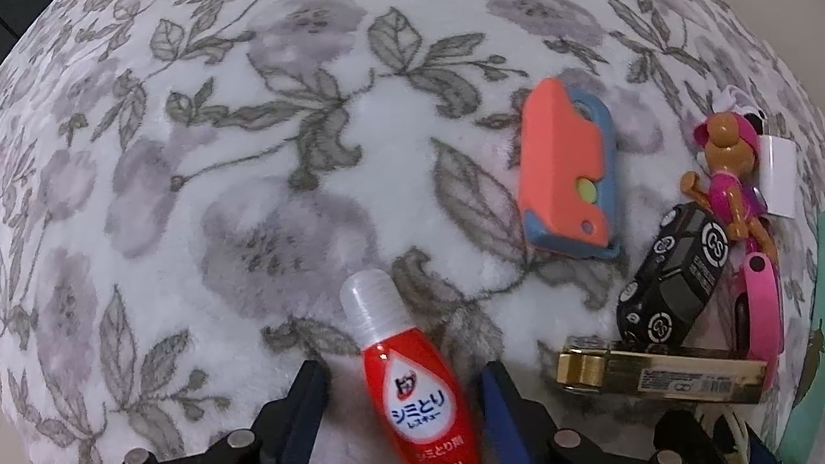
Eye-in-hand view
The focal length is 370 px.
How far apart are the white cap at pixel (376, 312) and the floral blanket at pixel (278, 93) in real space, point to point, in centimeters? Use a full sentence.
Answer:
From the white cap at pixel (376, 312) to the floral blanket at pixel (278, 93) it is 11.2 cm.
How far is the orange-and-blue case at pixel (567, 133) to the red stain-remover bottle at pixel (416, 395), in centimeters? Use a full sentence.
Answer:
A string stretched from the orange-and-blue case at pixel (567, 133) to the red stain-remover bottle at pixel (416, 395) would measure 10.9 cm.
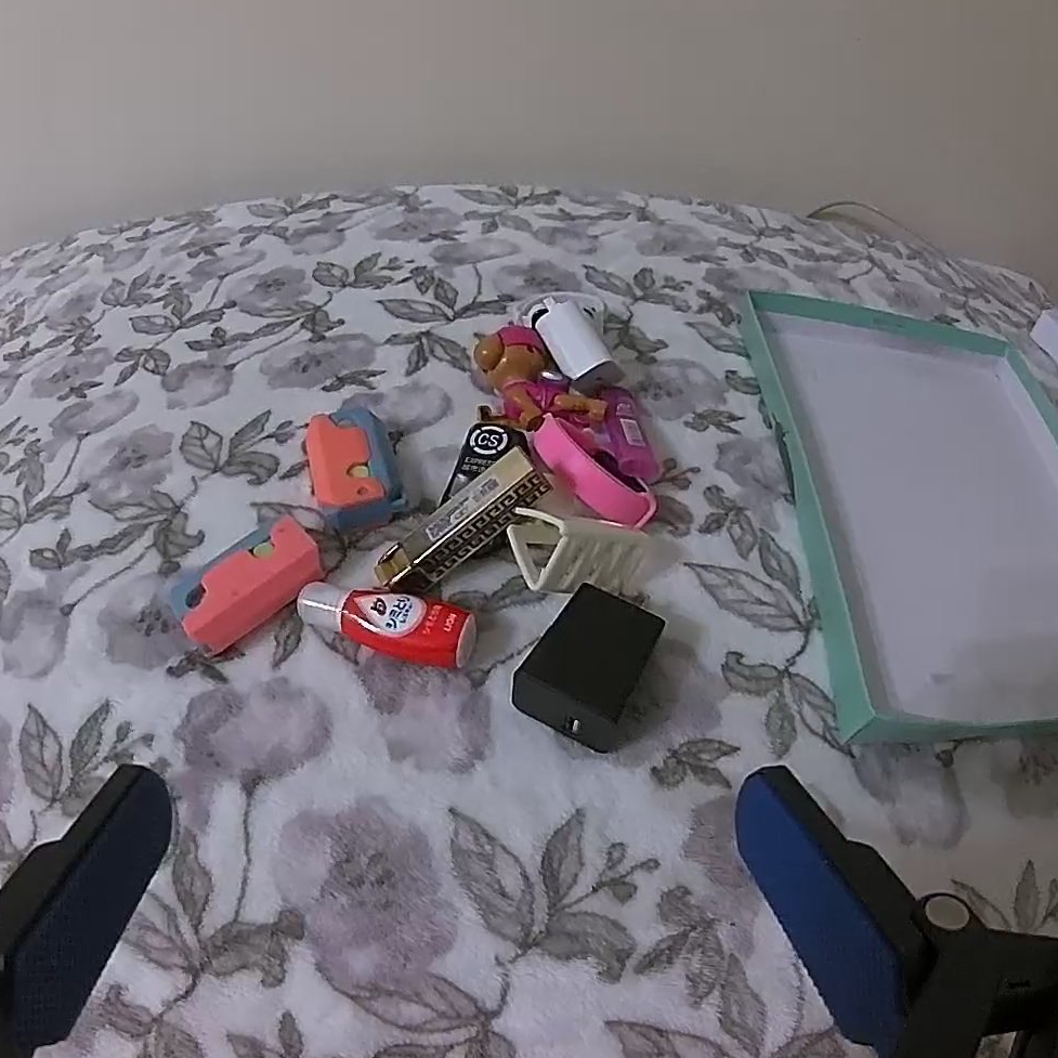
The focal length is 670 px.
How far apart are the black box at pixel (576, 679) and the red-and-white tube at pixel (402, 625) in real space, point to point, in centimeters? Use a full sentence.
Answer:
From the black box at pixel (576, 679) to the red-and-white tube at pixel (402, 625) it is 7.4 cm.
